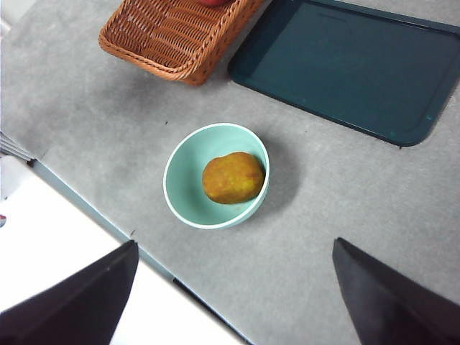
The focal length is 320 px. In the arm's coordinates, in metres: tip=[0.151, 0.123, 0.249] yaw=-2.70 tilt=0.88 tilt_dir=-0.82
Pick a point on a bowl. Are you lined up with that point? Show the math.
Bowl: at (183, 183)
Going straight down, the gripper lands at: (314, 300)
Error right in the picture: about -0.133 m
Error up in the picture: about 0.126 m
Picture right, in the arm's axes = (cos(yaw), sin(yaw)) = (cos(-2.70), sin(-2.70)) = (-0.904, -0.427)
Picture up, in the arm's axes = (-sin(yaw), cos(yaw)) = (0.427, -0.904)
Move = error right * picture right + error up * picture up = -0.133 * (-0.904, -0.427) + 0.126 * (0.427, -0.904) = (0.174, -0.057) m
Target = tip + move = (0.151, 0.123) + (0.174, -0.057) = (0.325, 0.066) m
Distance to move = sqrt(0.174^2 + (-0.057)^2) = 0.183 m
Lined up (within 0.02 m)? 0.183 >= 0.02, so no
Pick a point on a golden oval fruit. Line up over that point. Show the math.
Golden oval fruit: at (231, 177)
Going straight down, the gripper lands at: (314, 300)
Error right in the picture: about -0.069 m
Error up in the picture: about 0.119 m
Picture right, in the arm's axes = (cos(yaw), sin(yaw)) = (cos(-2.70), sin(-2.70)) = (-0.904, -0.427)
Picture up, in the arm's axes = (-sin(yaw), cos(yaw)) = (0.427, -0.904)
Move = error right * picture right + error up * picture up = -0.069 * (-0.904, -0.427) + 0.119 * (0.427, -0.904) = (0.113, -0.078) m
Target = tip + move = (0.151, 0.123) + (0.113, -0.078) = (0.264, 0.045) m
Distance to move = sqrt(0.113^2 + (-0.078)^2) = 0.137 m
Lined up before moving (within 0.02 m)? 0.137 >= 0.02, so no
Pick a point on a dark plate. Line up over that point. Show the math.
Dark plate: at (345, 65)
Going straight down, the gripper lands at: (314, 300)
Error right in the picture: about 0.065 m
Error up in the picture: about 0.271 m
Picture right, in the arm's axes = (cos(yaw), sin(yaw)) = (cos(-2.70), sin(-2.70)) = (-0.904, -0.427)
Picture up, in the arm's axes = (-sin(yaw), cos(yaw)) = (0.427, -0.904)
Move = error right * picture right + error up * picture up = 0.065 * (-0.904, -0.427) + 0.271 * (0.427, -0.904) = (0.057, -0.273) m
Target = tip + move = (0.151, 0.123) + (0.057, -0.273) = (0.208, -0.150) m
Distance to move = sqrt(0.057^2 + (-0.273)^2) = 0.279 m
Lined up before moving (within 0.02 m)? 0.279 >= 0.02, so no
